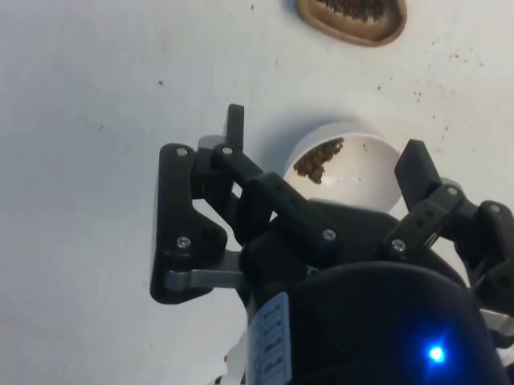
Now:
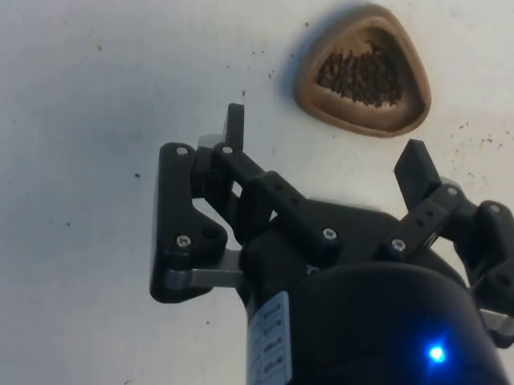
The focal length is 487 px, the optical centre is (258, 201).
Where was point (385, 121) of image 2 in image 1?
[370, 32]
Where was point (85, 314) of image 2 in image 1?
[113, 216]
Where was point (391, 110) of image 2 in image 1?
[375, 24]
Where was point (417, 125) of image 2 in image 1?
[395, 36]
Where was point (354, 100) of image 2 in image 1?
[344, 15]
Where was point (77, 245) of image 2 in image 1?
[108, 149]
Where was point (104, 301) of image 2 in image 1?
[130, 204]
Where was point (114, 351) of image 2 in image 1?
[136, 254]
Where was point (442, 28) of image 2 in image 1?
out of view
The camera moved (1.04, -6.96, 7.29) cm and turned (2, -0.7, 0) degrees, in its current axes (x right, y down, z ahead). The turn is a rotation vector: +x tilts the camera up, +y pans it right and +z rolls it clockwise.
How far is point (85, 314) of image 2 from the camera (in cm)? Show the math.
Match in image 1: (113, 216)
Lens distortion: small
With the camera's turn undone = (113, 216) rotated by (-2, 0.7, 0) degrees = (119, 233)
Disparity in y = 233 - 314 = -81 px
Pixels from centre = 233 - 201 = 32 px
Depth = (focal length * move down - pixels from centre * move ahead) / disparity = (487 * (-6.96) - 32 * 7.29) / (-81) = (-3389.52 - 233.28) / (-81) = -3622.8 / (-81) = 44.7 cm
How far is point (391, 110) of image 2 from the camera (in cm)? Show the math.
Match in image 1: (375, 24)
Lens distortion: small
With the camera's turn undone = (375, 24) rotated by (-2, 0.7, 0) degrees = (380, 43)
Disparity in y = 43 - 110 = -67 px
Pixels from centre = 43 - 201 = -158 px
Depth = (focal length * move down - pixels from centre * move ahead) / disparity = (487 * (-6.96) - (-158) * 7.29) / (-67) = (-3389.52 - (-1151.82)) / (-67) = -2237.7 / (-67) = 33.4 cm
